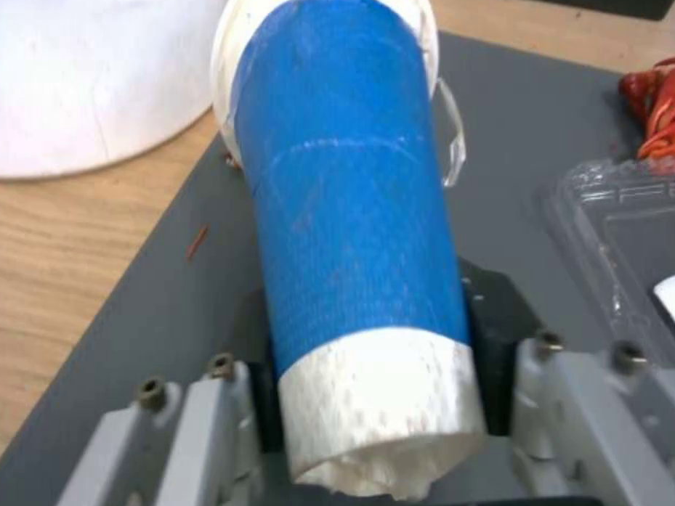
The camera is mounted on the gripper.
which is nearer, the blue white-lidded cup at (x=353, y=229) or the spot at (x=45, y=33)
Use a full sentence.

Of the blue white-lidded cup at (x=353, y=229) and the spot at (x=45, y=33), the camera is closer to the blue white-lidded cup at (x=353, y=229).

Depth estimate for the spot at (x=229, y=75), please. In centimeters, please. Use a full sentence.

Relative to the camera, the spot at (x=229, y=75) sits at a depth of 10.9cm.

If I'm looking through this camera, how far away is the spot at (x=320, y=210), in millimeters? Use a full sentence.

The estimated depth of the spot at (x=320, y=210) from the camera is 82mm.

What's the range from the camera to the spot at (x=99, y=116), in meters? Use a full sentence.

The spot at (x=99, y=116) sits 0.164m from the camera.

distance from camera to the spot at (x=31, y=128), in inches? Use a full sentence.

The distance from the camera to the spot at (x=31, y=128) is 6.1in.

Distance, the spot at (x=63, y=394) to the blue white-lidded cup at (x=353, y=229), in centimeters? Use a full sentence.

The Euclidean distance from the spot at (x=63, y=394) to the blue white-lidded cup at (x=353, y=229) measures 11.1cm.

